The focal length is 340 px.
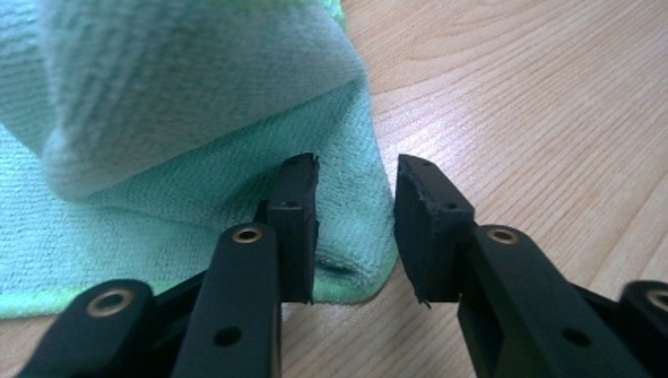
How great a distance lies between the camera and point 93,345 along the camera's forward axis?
48mm

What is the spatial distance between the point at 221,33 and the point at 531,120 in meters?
0.12

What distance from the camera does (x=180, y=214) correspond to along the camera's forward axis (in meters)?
0.10

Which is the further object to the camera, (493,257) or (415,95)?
(415,95)

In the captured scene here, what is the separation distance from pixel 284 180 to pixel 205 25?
0.04 meters

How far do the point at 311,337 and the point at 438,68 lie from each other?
116mm

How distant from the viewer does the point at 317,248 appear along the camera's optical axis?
0.308 feet

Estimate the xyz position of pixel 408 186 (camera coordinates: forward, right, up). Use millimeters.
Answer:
(89, 19, 1)

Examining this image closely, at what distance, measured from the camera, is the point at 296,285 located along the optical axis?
0.257ft

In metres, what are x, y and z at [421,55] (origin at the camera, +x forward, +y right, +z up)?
(0.147, 0.037, 0.057)

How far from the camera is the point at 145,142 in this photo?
7.4 centimetres

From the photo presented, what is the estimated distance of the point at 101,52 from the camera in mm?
58

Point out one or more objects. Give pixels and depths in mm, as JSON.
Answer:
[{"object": "cloth", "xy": [197, 118], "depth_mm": 82}]

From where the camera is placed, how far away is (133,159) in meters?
0.08

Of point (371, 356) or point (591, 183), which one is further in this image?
point (591, 183)

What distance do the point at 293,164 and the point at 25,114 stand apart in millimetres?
58

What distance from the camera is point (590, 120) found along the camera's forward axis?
13.6 cm
